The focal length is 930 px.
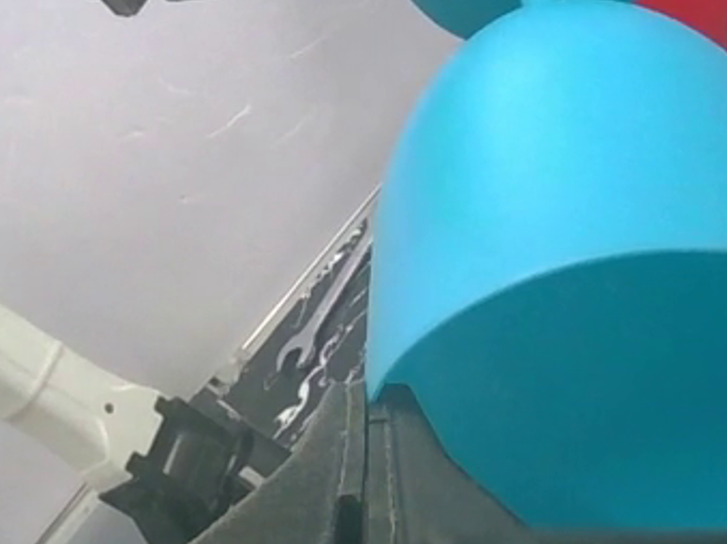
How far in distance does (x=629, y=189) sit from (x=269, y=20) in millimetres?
917

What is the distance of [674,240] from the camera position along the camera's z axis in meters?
0.111

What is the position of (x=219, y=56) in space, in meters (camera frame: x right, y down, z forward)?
(-0.148, -0.223, 0.968)

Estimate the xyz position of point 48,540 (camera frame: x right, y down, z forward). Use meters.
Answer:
(-0.318, 0.272, 0.940)

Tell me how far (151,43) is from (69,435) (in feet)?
1.538

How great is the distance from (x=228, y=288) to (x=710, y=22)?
58.5 cm

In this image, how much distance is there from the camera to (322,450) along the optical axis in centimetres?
11.2

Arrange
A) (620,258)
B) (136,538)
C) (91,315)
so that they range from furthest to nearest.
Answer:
1. (91,315)
2. (136,538)
3. (620,258)

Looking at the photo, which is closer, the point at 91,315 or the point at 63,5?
the point at 63,5

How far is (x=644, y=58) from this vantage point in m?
0.145

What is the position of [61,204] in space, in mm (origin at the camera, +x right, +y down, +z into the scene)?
(-292, -65, 907)

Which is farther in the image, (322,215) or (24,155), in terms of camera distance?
(322,215)

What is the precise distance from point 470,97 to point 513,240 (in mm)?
42

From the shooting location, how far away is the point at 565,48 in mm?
151

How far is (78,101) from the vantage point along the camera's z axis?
0.898 metres

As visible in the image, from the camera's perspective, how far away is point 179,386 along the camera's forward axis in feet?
3.302

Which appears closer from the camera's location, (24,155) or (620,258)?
(620,258)

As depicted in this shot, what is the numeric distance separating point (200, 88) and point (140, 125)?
0.074m

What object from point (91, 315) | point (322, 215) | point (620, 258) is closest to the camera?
point (620, 258)

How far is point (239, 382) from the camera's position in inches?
35.56

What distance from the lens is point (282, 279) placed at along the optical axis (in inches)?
41.40

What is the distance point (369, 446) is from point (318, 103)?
37.33 inches

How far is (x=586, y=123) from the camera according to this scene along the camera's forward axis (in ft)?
0.432
